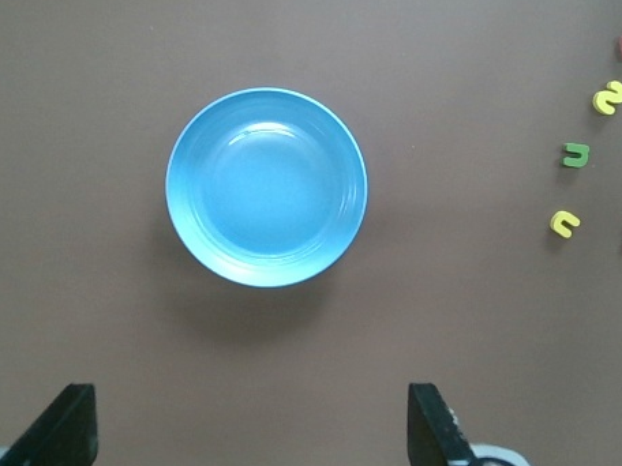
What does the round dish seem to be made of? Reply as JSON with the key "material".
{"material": "plastic"}
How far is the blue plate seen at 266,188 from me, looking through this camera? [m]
0.538
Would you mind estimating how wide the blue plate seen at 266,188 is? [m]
0.198
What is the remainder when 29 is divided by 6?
The remainder is 5
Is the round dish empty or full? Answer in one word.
Empty
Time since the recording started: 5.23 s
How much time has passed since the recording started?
5.23 seconds have passed since the recording started.
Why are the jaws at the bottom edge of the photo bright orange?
They aren't bright orange; the jaws at the bottom edge are black.
